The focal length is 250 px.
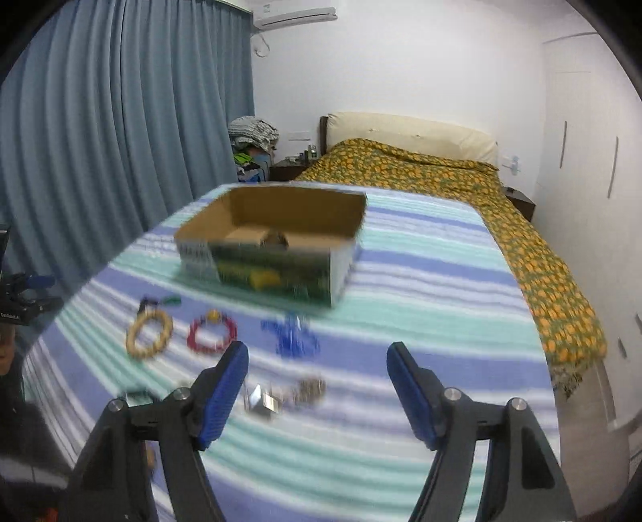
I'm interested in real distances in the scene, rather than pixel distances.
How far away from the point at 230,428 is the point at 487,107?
2.771 meters

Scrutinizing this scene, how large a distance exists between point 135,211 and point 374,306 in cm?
155.0

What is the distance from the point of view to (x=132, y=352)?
26.0 centimetres

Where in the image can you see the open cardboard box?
(273, 245)

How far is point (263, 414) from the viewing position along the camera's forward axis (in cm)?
21.3

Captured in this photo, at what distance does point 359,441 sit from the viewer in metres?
0.188

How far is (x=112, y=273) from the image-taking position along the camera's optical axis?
42.1 centimetres

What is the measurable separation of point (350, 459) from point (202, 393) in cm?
17.2

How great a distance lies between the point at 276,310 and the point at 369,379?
153 millimetres

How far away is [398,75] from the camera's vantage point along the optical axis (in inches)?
63.62

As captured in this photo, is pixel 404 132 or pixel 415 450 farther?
pixel 404 132

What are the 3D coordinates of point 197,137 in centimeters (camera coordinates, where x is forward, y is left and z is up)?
(151.2, 91.1, 106.9)

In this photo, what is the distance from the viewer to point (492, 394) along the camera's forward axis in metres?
0.199

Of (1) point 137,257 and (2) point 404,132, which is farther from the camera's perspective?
(2) point 404,132

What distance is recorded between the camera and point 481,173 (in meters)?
1.646

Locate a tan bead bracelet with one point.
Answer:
[149,334]

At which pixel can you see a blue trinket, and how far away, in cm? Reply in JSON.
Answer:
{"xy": [291, 335], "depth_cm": 29.1}

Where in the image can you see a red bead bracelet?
[212,332]

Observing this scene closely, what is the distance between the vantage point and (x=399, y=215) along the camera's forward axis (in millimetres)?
543

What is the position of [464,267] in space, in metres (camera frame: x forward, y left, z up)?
(0.377, -0.259, 0.017)

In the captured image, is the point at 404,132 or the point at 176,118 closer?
the point at 176,118
